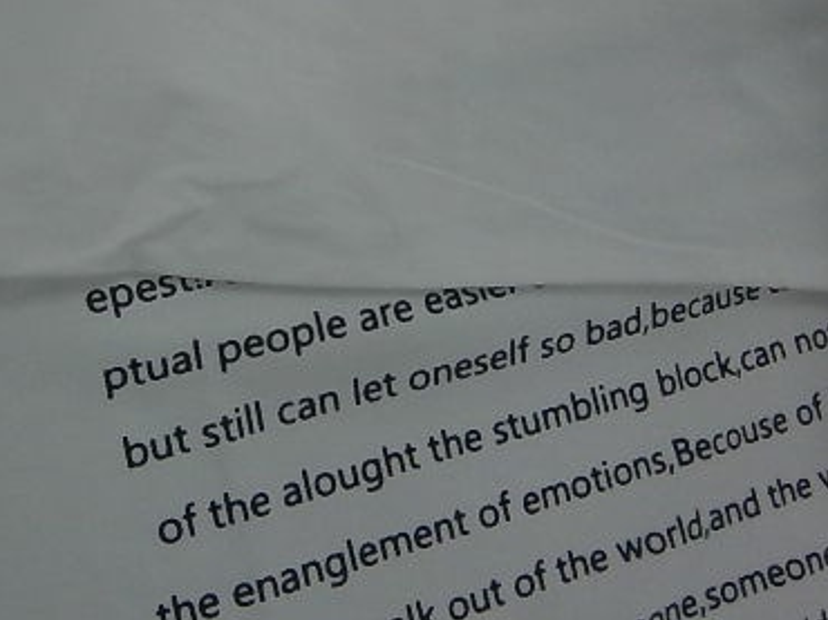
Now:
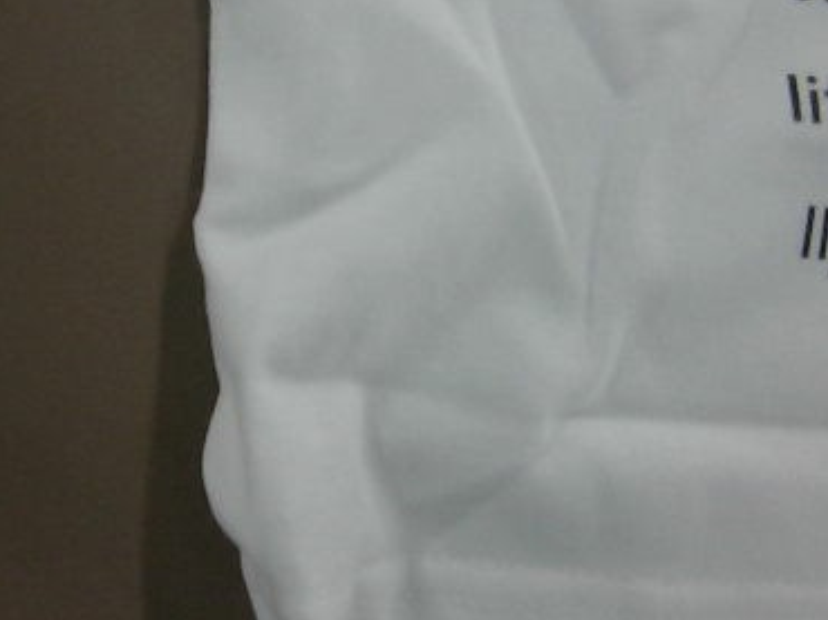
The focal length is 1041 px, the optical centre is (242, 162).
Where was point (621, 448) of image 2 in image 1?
out of view
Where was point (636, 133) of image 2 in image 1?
out of view
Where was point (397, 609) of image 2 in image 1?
out of view
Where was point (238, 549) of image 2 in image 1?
out of view
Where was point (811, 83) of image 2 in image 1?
out of view
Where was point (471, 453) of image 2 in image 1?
out of view
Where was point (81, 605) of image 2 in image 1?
out of view
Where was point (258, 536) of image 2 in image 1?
out of view
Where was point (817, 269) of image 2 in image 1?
out of view
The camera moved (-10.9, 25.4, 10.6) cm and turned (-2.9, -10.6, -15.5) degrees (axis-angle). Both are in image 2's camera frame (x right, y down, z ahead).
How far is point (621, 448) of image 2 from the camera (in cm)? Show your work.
Match in image 1: out of view, so can't triangulate
Estimated depth ≈ 16.9 cm
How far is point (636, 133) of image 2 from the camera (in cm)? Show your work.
Match in image 1: out of view, so can't triangulate
Estimated depth ≈ 17.3 cm
